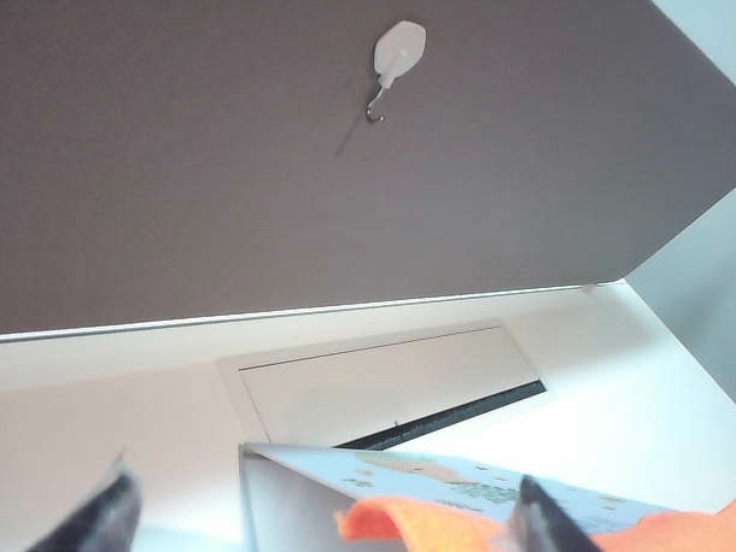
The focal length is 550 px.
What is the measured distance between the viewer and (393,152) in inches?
13.75

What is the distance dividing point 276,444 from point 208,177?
193 millimetres

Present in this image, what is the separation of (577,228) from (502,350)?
0.165 m

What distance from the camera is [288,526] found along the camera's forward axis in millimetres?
336

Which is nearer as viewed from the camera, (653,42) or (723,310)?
(653,42)

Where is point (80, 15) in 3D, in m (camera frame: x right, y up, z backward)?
(-0.102, 0.093, -0.197)

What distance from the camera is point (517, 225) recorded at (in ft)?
1.775

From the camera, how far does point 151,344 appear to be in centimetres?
38.4

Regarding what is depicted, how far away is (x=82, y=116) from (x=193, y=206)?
8.2 cm

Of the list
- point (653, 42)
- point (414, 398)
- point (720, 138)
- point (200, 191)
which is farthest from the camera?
point (720, 138)

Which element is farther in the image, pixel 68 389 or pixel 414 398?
pixel 414 398

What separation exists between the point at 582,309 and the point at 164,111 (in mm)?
745

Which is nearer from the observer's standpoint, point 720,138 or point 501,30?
point 501,30

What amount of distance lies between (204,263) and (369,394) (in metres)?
0.191

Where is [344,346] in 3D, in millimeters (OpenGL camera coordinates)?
(-21, -63, -489)

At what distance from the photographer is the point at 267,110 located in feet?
0.896

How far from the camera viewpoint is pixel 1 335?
32.8 centimetres

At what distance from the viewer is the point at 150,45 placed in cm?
21.8

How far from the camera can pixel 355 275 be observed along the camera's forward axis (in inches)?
18.25

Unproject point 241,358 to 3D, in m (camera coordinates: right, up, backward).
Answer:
(-0.096, -0.063, -0.418)

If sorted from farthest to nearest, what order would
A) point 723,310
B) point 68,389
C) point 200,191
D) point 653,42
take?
point 723,310 → point 653,42 → point 68,389 → point 200,191

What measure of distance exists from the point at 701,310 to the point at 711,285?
0.058 metres

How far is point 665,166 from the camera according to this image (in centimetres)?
60.7
